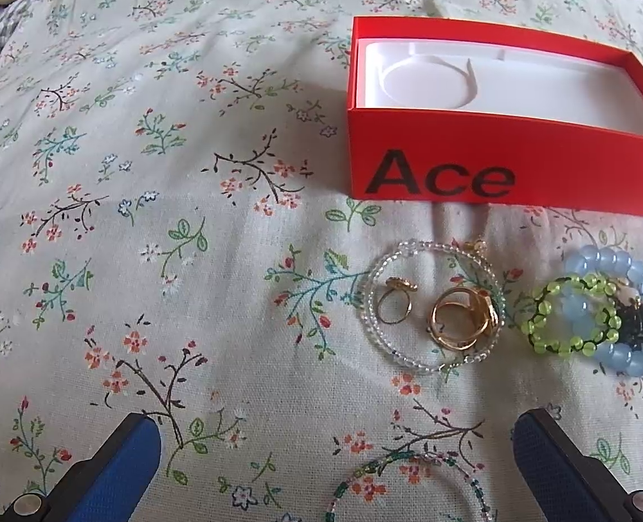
Q: How far into the scene is the open red box seen at (518, 174), counting from the camera (millimeters)?
A: 178
Q: what's the gap in depth from the surface at (442, 354) to the surface at (162, 31)
(Unit: millimeters)
A: 182
Q: Find the depth of the surface at (355, 269). (Unit: millimeters)
A: 185
Q: Judge whether the surface at (576, 209) lies more than 80 mm away from the camera. Return a boolean.
A: True
Q: What's the depth to the surface at (191, 351) (millimeters)?
A: 168
